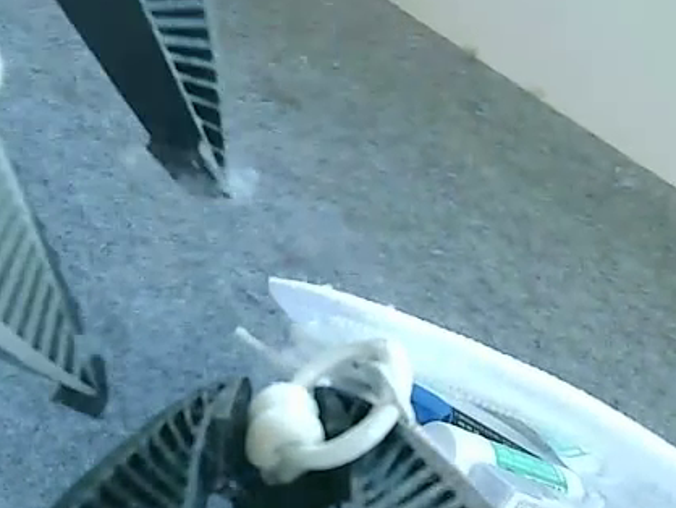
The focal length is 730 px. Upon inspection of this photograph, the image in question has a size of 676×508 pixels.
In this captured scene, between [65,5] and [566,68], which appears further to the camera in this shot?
[566,68]

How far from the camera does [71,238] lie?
0.350 meters

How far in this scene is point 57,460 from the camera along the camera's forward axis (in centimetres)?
27.7

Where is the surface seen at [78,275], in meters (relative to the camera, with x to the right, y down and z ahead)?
(-0.120, 0.010, 0.336)

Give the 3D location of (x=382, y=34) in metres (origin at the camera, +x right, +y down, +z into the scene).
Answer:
(0.034, -0.167, 0.559)

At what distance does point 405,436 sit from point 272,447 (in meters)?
0.021

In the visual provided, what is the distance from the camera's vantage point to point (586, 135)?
0.536 m

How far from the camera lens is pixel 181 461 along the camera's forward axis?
10.4 cm

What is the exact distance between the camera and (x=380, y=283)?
1.252 ft

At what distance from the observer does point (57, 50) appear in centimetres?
44.4

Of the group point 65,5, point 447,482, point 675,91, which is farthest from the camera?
point 675,91

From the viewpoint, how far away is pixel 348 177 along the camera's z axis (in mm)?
435

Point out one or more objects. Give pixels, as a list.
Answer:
- stationery [502,466]

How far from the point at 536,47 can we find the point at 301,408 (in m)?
0.492

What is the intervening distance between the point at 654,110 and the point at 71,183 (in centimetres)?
38.9

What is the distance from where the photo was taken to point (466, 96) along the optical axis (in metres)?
0.530

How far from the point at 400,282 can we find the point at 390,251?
22 mm
